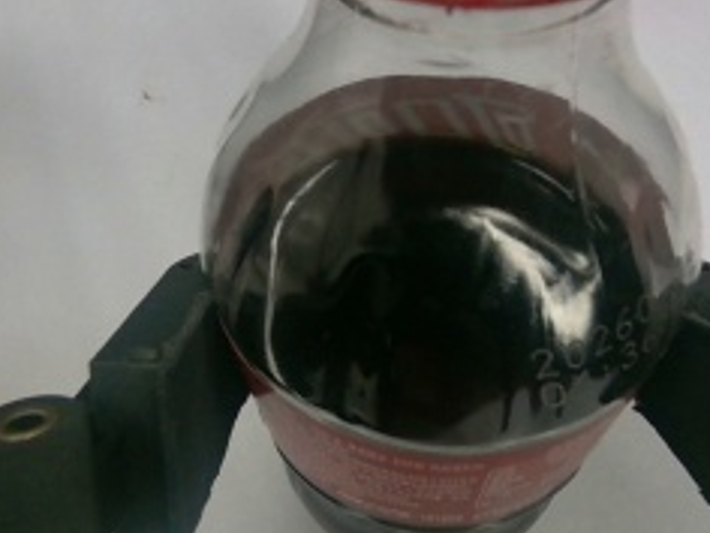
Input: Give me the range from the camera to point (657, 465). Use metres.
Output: 0.181 metres
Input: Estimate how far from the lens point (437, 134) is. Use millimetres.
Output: 66 millimetres
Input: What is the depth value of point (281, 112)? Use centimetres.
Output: 7.4 centimetres
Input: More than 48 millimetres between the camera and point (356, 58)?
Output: yep
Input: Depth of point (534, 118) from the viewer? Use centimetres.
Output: 6.5 centimetres
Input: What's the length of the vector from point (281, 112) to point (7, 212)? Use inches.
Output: 8.0 inches
